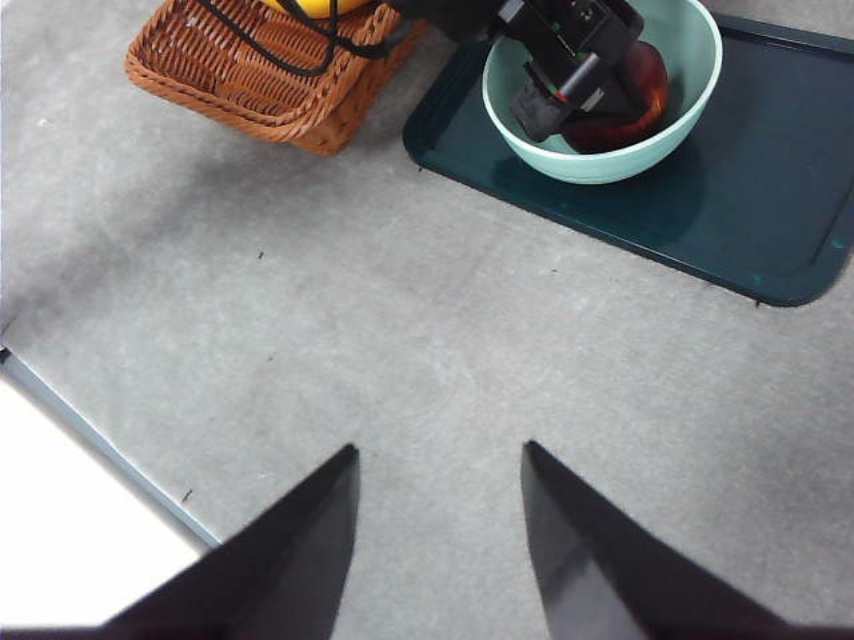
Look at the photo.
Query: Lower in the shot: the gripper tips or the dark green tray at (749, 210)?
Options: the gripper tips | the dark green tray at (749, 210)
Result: the gripper tips
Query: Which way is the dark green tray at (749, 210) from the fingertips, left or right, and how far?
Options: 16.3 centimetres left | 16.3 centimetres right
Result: 16.3 centimetres right
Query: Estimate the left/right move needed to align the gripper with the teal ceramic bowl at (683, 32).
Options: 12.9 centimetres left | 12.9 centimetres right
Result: 12.9 centimetres right
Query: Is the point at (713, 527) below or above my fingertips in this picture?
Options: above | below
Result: below
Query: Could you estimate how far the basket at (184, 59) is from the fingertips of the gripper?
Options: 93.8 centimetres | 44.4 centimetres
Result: 44.4 centimetres
